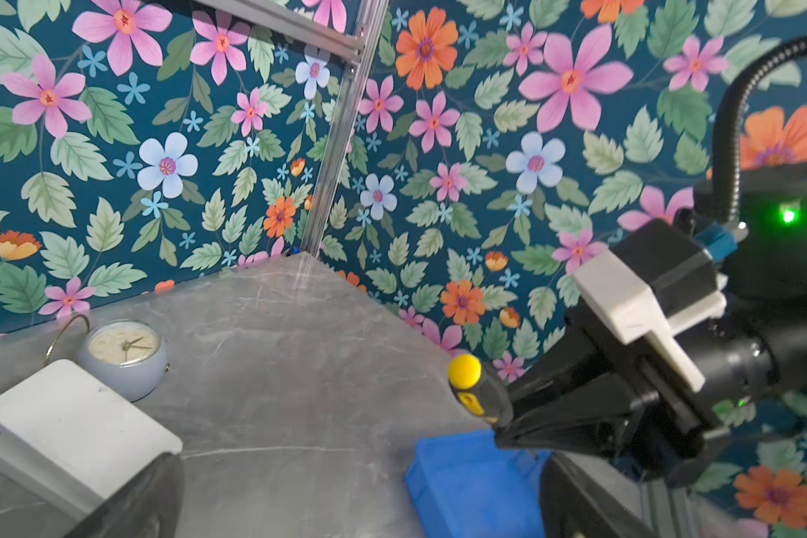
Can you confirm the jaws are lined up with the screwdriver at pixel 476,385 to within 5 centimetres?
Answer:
no
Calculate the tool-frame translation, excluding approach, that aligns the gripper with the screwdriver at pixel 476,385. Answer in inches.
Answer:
The gripper should go 2.6 inches to the right and 2.4 inches down.
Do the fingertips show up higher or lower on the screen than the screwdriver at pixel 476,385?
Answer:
In the picture, the fingertips appear lower than the screwdriver at pixel 476,385.
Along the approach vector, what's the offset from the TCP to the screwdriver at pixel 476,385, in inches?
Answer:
Roughly 3.6 inches ahead of the tips.
